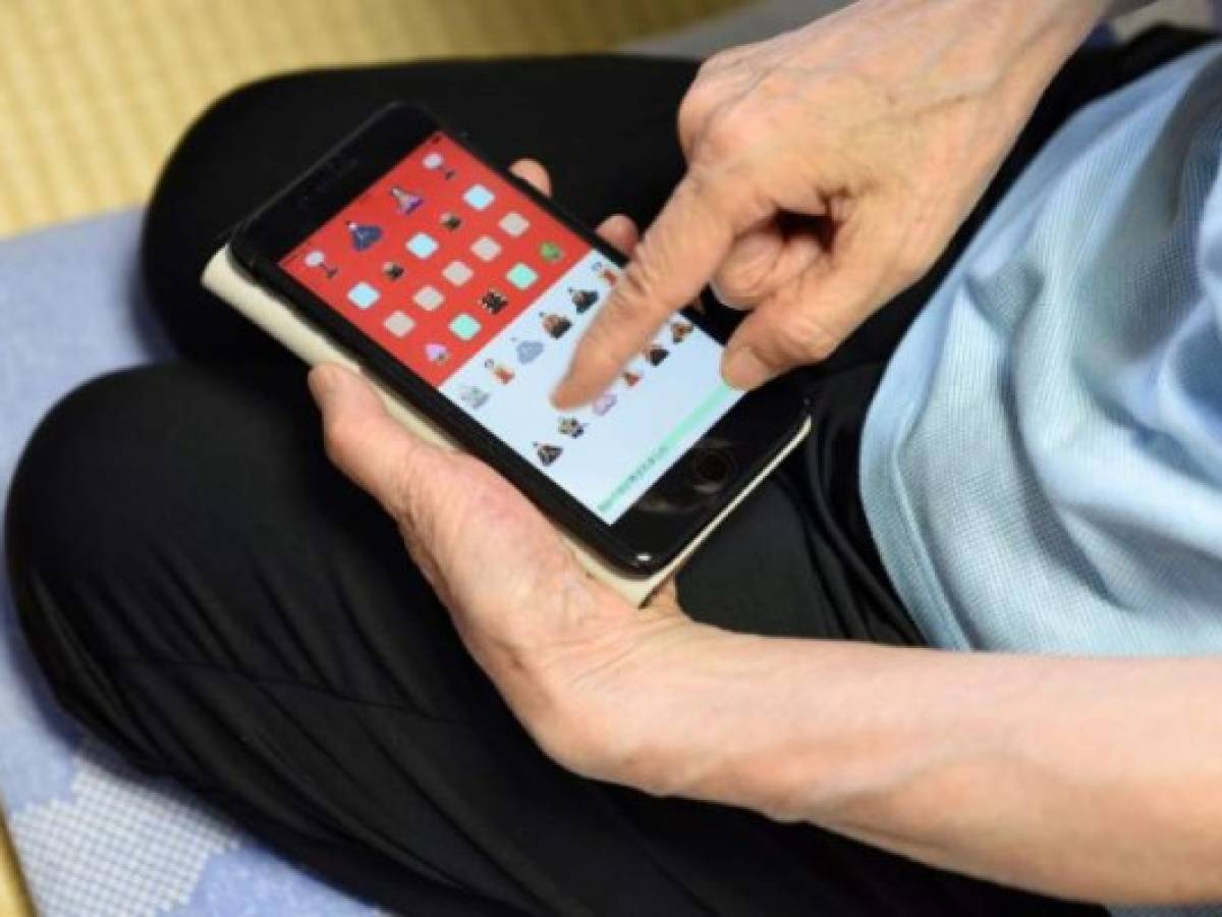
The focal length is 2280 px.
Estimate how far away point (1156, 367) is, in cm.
57.7
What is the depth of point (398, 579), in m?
0.65
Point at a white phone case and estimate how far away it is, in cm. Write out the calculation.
Position in the image: (423, 427)
Opposite edges: (203, 280), (686, 554)
Apparent size = sqrt((686 - 203)**2 + (554 - 280)**2) = 555 px
Real size ~ 15.5 cm
Distance from the camera = focal length * real size / apparent size = 2280 * 15.5 / 555 = 63.7 cm
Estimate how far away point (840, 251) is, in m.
0.60
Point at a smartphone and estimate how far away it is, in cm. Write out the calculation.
Position in the image: (513, 337)
Opposite edges: (303, 176), (733, 499)
Apparent size = sqrt((733 - 303)**2 + (499 - 176)**2) = 538 px
Real size ~ 15.0 cm
Distance from the camera = focal length * real size / apparent size = 2280 * 15.0 / 538 = 63.6 cm
